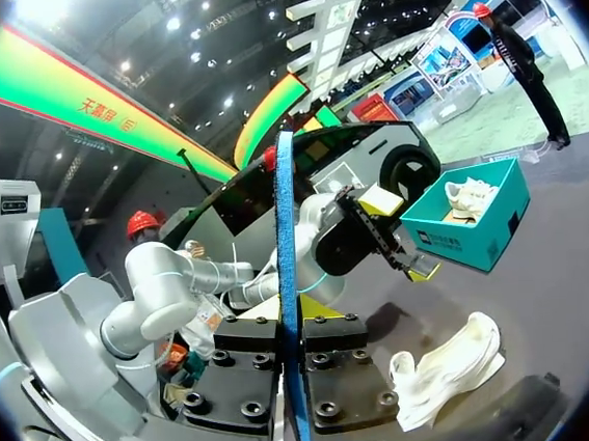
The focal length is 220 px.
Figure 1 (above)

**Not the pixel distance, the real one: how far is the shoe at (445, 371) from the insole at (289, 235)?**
Approximately 0.38 m.

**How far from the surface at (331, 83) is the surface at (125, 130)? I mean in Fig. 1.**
About 6.61 m apart.

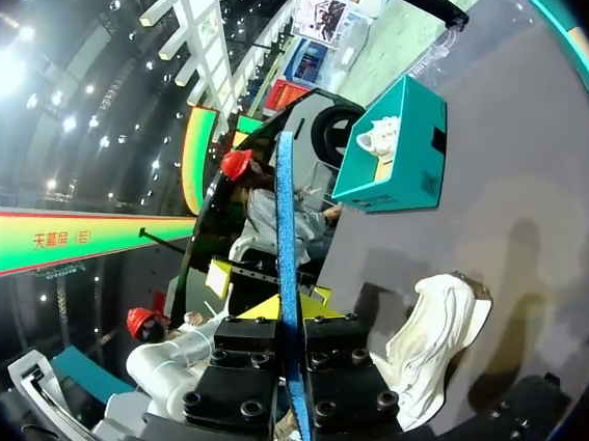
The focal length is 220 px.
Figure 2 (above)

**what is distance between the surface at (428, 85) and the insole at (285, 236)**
Estimated: 0.73 m.

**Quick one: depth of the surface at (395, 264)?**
Approximately 0.49 m.

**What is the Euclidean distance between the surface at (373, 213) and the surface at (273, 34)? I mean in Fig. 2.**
That's roughly 9.11 m.

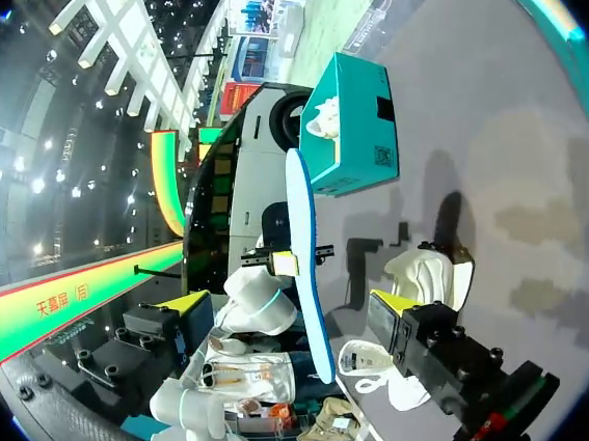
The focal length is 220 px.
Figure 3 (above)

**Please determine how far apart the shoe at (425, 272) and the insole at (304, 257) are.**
My estimate is 0.16 m.

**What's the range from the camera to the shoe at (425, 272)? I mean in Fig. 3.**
The camera is 0.23 m from the shoe at (425, 272).

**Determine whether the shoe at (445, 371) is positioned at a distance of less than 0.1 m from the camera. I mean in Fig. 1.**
No

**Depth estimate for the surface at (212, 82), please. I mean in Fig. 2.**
It's roughly 6.11 m from the lens.

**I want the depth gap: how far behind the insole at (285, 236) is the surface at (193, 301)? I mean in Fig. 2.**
It's 2.49 m farther away.

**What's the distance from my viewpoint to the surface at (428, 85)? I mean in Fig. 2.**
Depth: 0.51 m.

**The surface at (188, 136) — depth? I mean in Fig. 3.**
Roughly 6.12 m from the viewpoint.

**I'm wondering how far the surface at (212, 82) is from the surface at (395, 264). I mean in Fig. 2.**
The distance is about 8.02 m.

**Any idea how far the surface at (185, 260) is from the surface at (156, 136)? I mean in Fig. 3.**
I'd say 5.07 m.

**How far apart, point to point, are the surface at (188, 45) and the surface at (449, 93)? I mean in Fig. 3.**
Roughly 8.83 m in a straight line.

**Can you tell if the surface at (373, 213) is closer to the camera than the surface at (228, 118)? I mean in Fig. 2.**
Yes

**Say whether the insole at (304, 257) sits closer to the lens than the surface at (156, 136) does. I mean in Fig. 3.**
Yes

